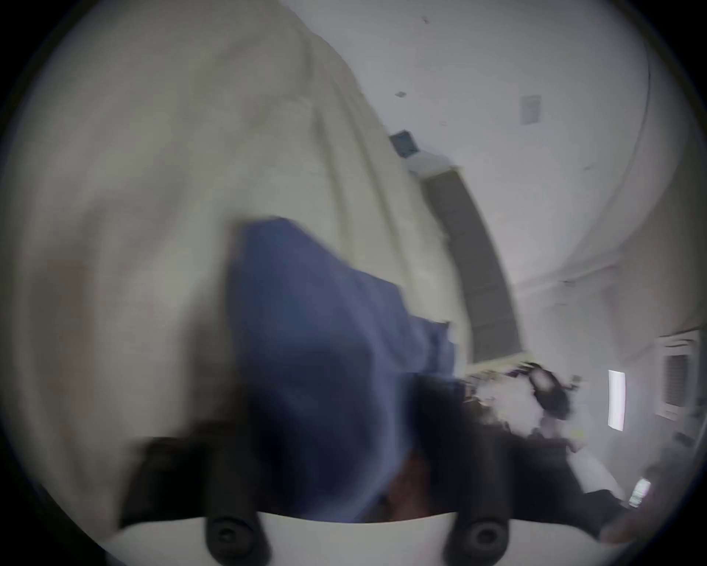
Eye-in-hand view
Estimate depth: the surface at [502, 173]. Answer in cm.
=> 121.9 centimetres
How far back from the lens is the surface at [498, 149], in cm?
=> 101.8 centimetres
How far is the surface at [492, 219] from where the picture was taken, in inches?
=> 70.5 inches
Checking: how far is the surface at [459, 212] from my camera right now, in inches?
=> 40.8 inches
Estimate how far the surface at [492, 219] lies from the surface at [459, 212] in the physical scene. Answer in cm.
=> 116.1 centimetres
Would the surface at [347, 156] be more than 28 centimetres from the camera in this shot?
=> no
